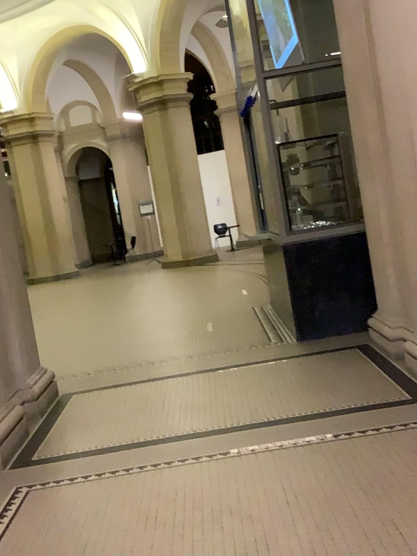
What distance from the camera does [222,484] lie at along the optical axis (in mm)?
3670

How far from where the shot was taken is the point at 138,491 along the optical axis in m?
3.75

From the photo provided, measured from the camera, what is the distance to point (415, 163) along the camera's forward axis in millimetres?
4487

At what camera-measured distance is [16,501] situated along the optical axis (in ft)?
12.7

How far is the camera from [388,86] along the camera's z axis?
4.62 meters

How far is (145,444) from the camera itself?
4.46 metres

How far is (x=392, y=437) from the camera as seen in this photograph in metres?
3.94

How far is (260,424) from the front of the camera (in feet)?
14.8

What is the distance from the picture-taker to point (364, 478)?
11.4ft
